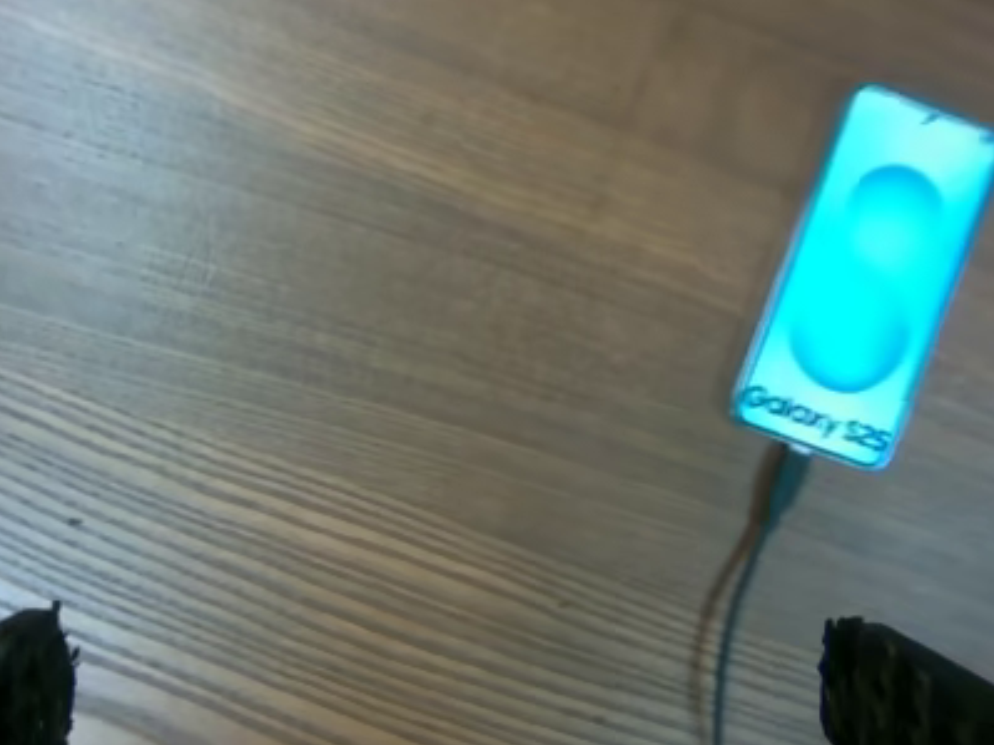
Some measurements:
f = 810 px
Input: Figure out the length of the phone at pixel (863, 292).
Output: 15cm
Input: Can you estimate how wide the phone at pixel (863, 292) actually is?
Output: 7cm
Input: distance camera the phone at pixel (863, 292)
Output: 33cm
